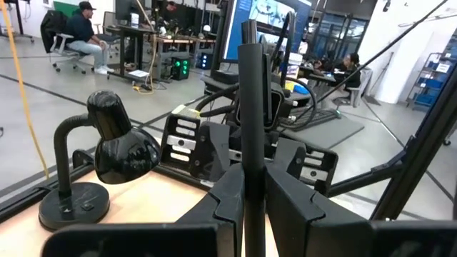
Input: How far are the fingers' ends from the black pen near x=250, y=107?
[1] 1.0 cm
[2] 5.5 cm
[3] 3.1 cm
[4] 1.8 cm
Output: [3]
